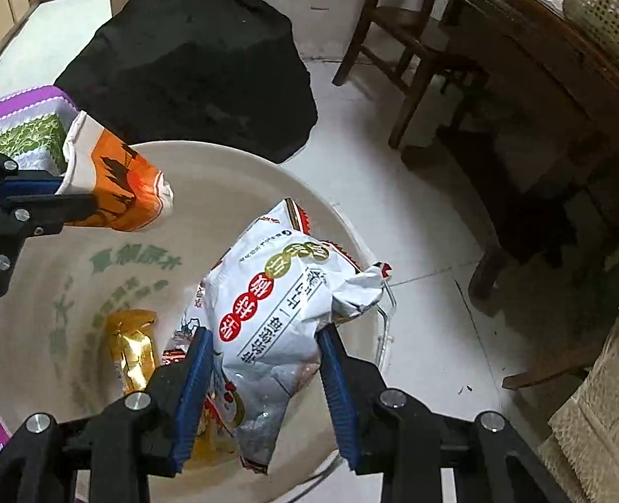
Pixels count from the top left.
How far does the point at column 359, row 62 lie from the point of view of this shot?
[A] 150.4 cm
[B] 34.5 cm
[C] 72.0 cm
A

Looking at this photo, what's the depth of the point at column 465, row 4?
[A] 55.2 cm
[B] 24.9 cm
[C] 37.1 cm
A

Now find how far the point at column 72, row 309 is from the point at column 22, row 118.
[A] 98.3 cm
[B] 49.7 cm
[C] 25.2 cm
C

